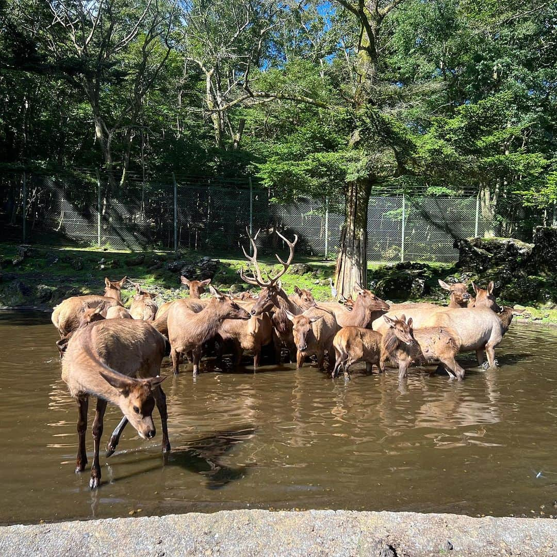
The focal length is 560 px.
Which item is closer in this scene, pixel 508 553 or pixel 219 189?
pixel 508 553

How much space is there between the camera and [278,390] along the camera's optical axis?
305 inches

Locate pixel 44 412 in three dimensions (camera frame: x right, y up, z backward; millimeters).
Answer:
(-2678, -1538, -6410)

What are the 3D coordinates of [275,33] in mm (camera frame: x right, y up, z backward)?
(-180, 15570, -35625)

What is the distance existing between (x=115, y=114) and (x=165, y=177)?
5.82 metres

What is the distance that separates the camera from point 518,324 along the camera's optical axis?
14.0 meters

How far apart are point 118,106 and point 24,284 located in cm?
1558

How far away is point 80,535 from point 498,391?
19.8 ft

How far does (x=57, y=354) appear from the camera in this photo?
966cm

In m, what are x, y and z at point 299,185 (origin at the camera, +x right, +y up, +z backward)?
(0.54, 2.41, -14.56)

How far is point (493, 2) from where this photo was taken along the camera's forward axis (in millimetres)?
24641

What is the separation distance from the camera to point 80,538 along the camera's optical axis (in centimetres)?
341

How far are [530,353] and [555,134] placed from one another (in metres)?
16.7

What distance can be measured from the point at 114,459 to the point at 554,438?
438cm

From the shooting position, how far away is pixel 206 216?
22.9 meters

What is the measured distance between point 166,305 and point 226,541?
23.7 ft

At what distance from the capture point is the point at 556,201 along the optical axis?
19.5m

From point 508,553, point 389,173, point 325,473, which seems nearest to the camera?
point 508,553

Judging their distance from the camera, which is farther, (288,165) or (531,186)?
(531,186)

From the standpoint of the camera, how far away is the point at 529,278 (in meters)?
17.0

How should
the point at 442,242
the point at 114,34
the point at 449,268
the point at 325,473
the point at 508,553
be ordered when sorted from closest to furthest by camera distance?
the point at 508,553, the point at 325,473, the point at 449,268, the point at 442,242, the point at 114,34

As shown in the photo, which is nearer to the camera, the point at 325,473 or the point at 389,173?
the point at 325,473

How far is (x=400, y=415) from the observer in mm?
6520
